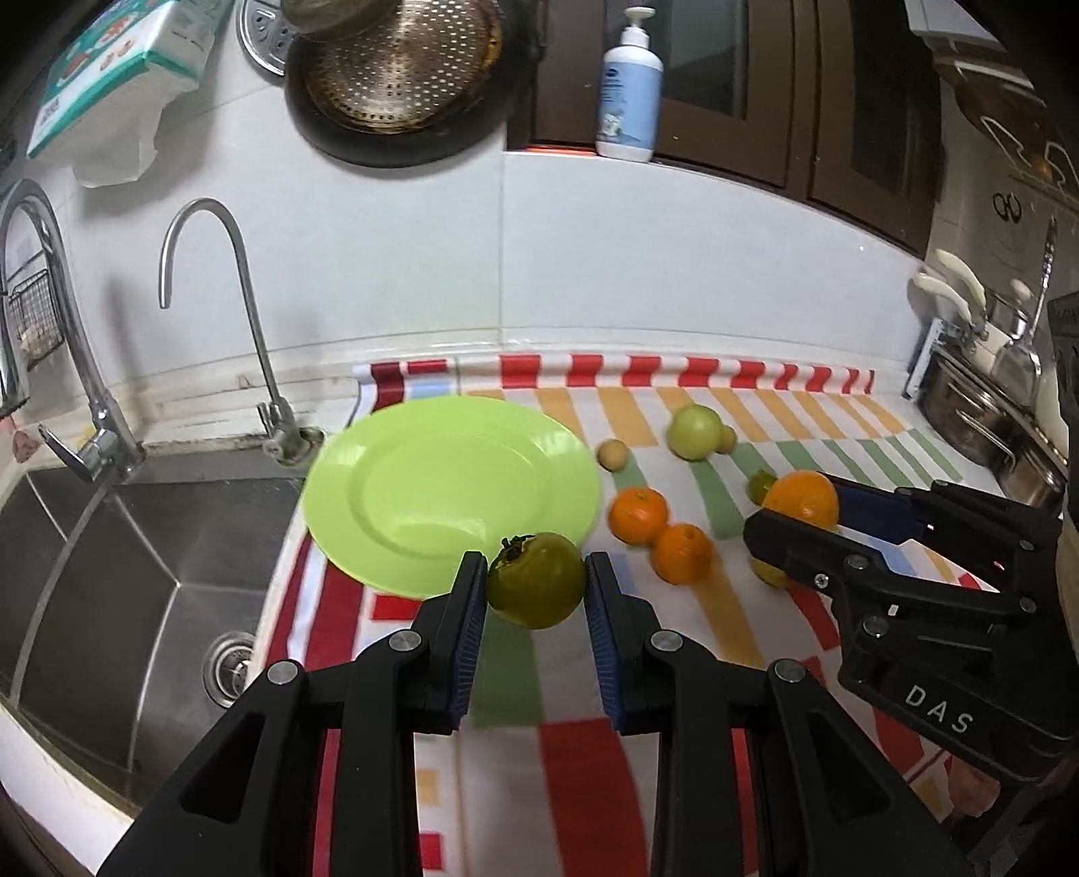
the orange at column 638, row 513 physical width: 4.1 cm
distance the green plate at column 425, row 482 to the faucet at column 290, row 442: 16.0 cm
